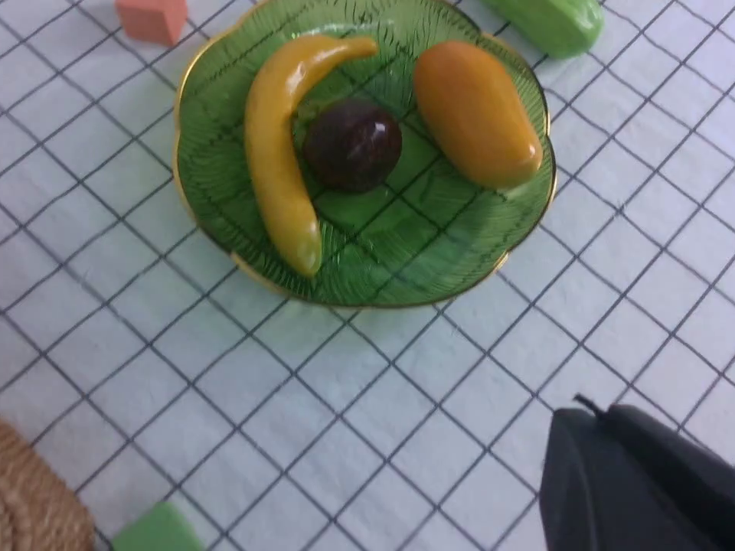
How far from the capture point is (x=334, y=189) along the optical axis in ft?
1.513

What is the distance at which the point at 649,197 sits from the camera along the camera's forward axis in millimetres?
524

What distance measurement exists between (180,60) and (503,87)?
0.243 metres

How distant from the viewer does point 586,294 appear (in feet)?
1.604

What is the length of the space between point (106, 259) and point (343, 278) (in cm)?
16.2

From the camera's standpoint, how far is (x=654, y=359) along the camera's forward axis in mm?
476

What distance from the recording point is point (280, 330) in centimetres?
45.3

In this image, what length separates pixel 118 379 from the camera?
0.431 m

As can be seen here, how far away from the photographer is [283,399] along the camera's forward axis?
0.437 m

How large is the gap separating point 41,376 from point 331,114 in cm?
24.6

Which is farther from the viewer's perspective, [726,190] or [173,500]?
[726,190]

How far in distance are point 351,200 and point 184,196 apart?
4.39 inches

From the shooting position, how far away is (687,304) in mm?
494

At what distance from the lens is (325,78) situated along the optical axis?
0.486 metres

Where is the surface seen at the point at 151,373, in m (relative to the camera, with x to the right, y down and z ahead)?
(-0.138, 0.062, 0.434)

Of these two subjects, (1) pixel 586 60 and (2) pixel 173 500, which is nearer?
(2) pixel 173 500

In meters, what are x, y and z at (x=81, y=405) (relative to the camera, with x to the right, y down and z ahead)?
(-0.178, 0.082, 0.422)

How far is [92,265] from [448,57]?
10.65 inches

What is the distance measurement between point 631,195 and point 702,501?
465 mm

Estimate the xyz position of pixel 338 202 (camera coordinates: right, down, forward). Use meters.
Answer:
(-0.020, -0.050, 0.471)
